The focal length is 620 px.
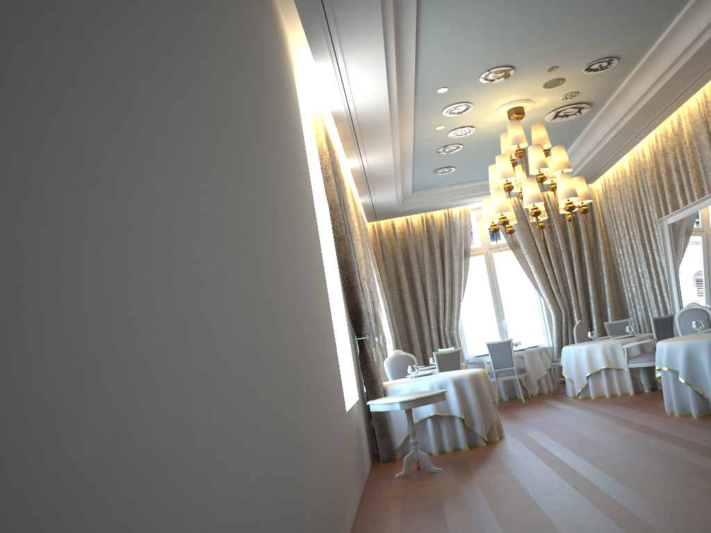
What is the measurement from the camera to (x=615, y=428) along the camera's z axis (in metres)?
6.83

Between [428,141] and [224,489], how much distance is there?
27.0ft

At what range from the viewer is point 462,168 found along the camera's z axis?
37.4ft

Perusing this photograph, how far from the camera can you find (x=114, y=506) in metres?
1.25

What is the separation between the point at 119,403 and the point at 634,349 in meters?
9.52

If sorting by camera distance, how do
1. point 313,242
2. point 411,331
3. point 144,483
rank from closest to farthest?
point 144,483 → point 313,242 → point 411,331

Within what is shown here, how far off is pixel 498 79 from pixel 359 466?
16.0 feet

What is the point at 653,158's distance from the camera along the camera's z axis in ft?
34.2

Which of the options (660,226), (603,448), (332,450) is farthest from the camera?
(660,226)

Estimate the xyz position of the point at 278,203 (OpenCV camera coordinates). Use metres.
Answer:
(-0.48, -0.39, 3.80)

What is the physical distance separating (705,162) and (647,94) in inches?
56.4

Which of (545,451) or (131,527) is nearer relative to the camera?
(131,527)

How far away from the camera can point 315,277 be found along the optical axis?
16.3ft

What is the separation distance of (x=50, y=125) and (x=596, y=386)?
977 centimetres

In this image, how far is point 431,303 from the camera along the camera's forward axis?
13181mm

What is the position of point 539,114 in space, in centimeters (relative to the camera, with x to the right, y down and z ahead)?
(275, -226, 918)

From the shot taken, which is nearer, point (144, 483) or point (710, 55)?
point (144, 483)

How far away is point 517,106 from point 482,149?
74.8 inches

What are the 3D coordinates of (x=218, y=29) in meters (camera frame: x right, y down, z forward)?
(-0.66, -1.14, 2.96)

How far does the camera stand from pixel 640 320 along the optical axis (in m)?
12.1

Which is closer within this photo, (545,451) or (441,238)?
(545,451)

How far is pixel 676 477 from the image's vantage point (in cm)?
453

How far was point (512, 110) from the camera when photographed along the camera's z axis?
8.59 m
